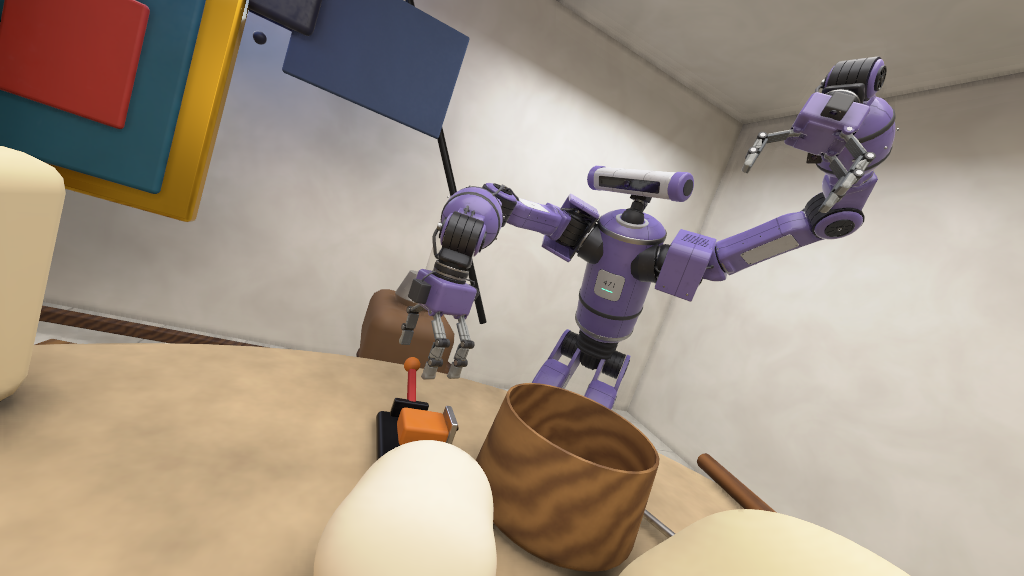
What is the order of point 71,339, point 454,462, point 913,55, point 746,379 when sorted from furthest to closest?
point 746,379 > point 913,55 > point 71,339 > point 454,462

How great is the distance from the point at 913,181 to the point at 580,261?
6.255 feet

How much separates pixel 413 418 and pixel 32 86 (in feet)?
6.289

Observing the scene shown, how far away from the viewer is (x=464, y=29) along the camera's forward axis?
2.342 meters

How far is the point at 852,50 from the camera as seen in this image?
2.044 meters

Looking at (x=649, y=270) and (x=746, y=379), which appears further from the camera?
(x=746, y=379)

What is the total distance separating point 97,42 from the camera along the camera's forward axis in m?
1.339

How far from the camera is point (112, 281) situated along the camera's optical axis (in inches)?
80.93

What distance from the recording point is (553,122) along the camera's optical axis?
2.656 m

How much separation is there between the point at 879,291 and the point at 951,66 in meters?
1.160

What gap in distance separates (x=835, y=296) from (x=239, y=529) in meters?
2.879

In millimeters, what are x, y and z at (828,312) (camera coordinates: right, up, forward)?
(1869, -145, 2267)

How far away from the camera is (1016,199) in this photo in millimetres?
1727

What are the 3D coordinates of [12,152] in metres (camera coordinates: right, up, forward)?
(-0.452, 0.123, 0.348)

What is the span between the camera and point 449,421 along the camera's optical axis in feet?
1.662

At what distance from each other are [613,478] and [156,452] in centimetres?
49.0

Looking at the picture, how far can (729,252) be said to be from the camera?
41.14 inches

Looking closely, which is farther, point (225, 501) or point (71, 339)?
point (71, 339)

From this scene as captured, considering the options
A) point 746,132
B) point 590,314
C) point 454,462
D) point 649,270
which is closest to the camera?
point 454,462

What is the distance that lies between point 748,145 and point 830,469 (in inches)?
93.10

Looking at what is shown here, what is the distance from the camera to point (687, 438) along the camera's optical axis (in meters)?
2.868

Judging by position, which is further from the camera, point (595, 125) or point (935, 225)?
point (595, 125)

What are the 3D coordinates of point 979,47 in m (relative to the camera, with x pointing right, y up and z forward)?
(2.157, 1.110, 1.772)
